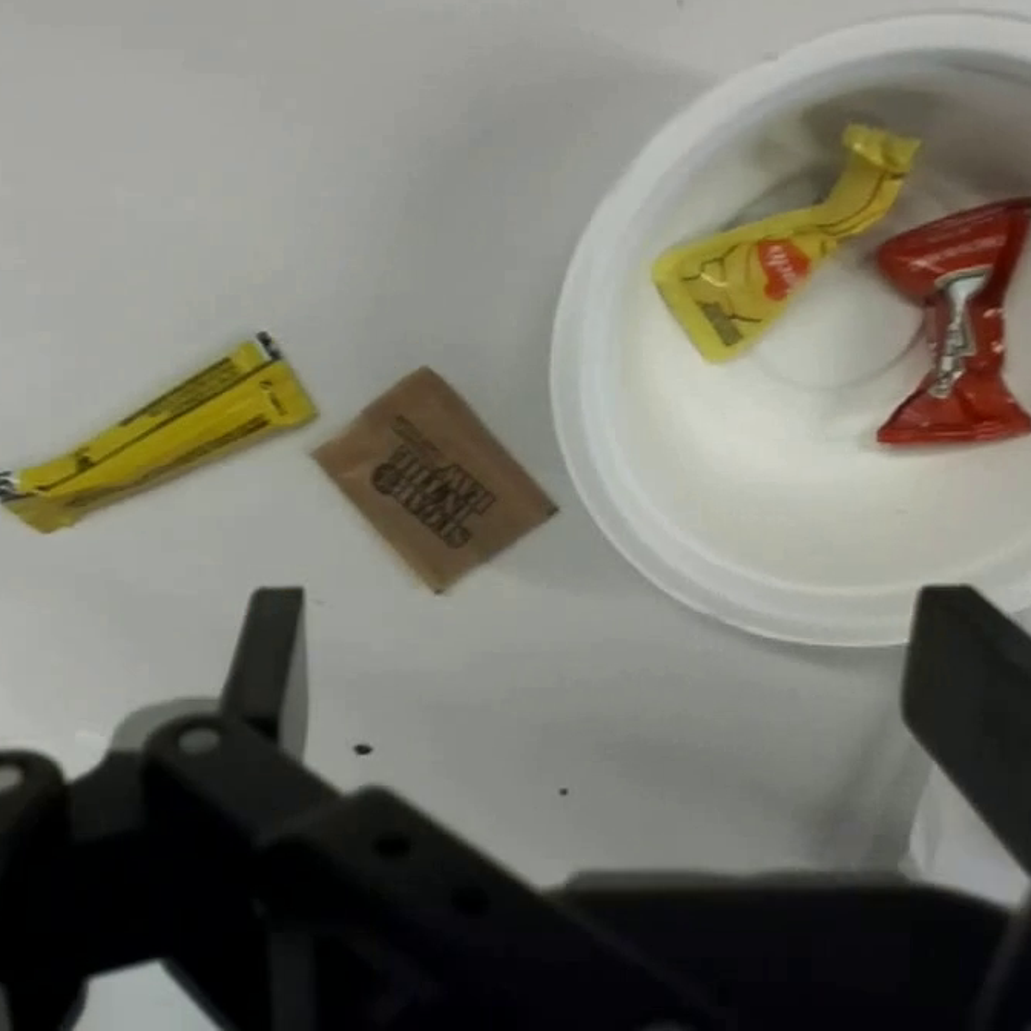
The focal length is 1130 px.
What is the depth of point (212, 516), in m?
0.362
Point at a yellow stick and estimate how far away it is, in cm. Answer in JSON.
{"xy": [157, 439], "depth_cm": 34.6}
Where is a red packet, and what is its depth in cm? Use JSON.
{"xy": [955, 335], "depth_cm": 30.1}
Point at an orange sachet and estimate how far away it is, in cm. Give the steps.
Position in the image: (439, 479)
Edge pixels: (367, 405), (498, 555)
Apparent size = sqrt((498 - 367)**2 + (555 - 405)**2) = 199 px
Real size ~ 6.3 cm
Depth = focal length * real size / apparent size = 1130 * 6.3 / 199 = 35.8 cm
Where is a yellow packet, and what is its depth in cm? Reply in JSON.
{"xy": [763, 273], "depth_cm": 29.0}
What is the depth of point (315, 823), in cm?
9.5
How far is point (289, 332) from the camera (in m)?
0.329
